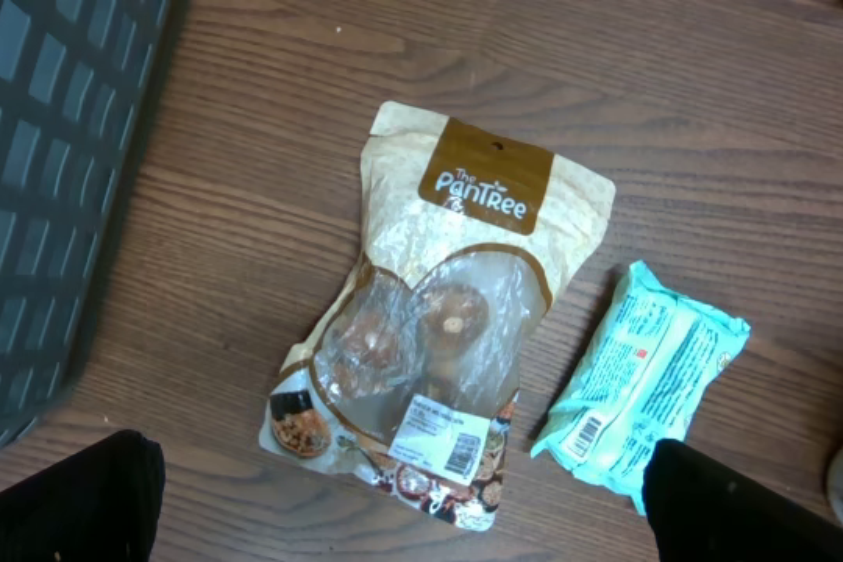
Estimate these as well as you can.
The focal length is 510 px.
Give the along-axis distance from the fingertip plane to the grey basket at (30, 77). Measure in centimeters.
13.7
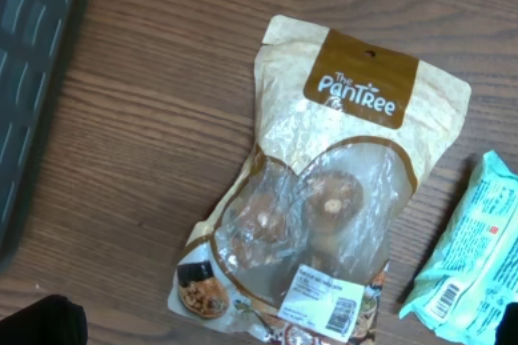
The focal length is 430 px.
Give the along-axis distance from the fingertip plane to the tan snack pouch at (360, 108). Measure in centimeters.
20.4
